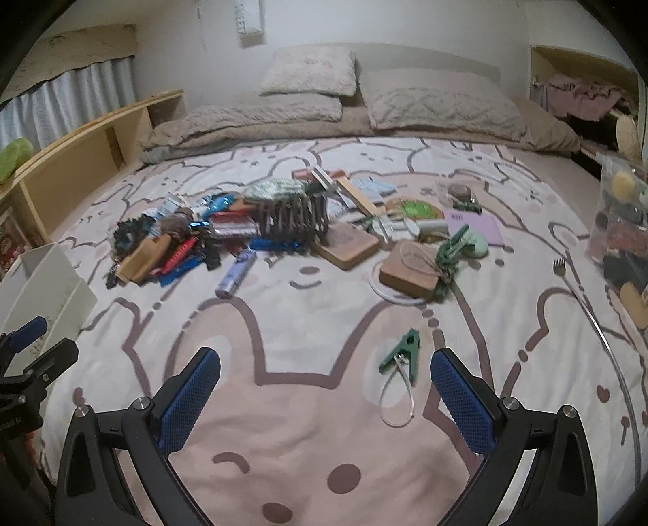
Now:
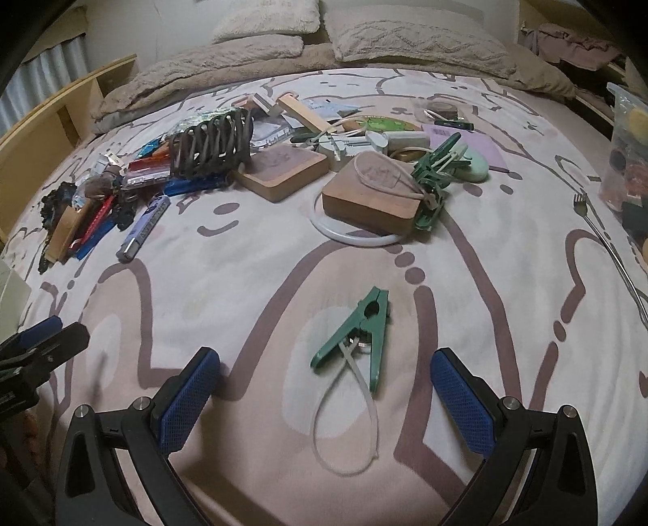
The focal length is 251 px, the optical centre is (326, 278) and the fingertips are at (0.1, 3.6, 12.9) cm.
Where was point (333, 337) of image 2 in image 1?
[390, 354]
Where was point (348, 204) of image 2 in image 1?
[395, 278]
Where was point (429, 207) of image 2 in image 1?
[444, 281]
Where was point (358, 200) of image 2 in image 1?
[401, 276]
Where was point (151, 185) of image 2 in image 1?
[236, 238]
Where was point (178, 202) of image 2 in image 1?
[265, 258]
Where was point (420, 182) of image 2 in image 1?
[439, 266]
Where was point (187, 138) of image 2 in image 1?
[274, 210]
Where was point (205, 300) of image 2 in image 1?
[305, 332]
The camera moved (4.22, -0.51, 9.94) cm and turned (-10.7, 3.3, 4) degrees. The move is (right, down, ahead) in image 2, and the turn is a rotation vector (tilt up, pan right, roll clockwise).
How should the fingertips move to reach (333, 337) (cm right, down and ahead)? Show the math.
Same point in image 1: (390, 354)
Lens distortion: too large to triangulate
Depth ≈ 11.3 cm
Right of the camera = (x − centre x) × depth / focal length = (333 − 326) × 11.3 / 251 = 0.3 cm
Down from the camera = (y − centre y) × depth / focal length = (337 − 278) × 11.3 / 251 = 2.7 cm
Offset = (right, down, depth) − fingertips = (0.3, 2.7, 11.3) − (0.1, 3.6, 12.9) = (0.2, -0.9, -1.6) cm
Between the fingers? maybe
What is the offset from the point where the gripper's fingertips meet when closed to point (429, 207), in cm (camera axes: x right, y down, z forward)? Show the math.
Same point in image 1: (444, 281)
Lens distortion: too large to triangulate
Depth ≈ 15.1 cm
Right of the camera ≈ 6.9 cm
Down from the camera ≈ -4.7 cm
Offset = (right, down, depth) − fingertips = (6.9, -4.7, 15.1) − (0.1, 3.6, 12.9) = (6.8, -8.3, 2.2) cm
Between the fingers? no
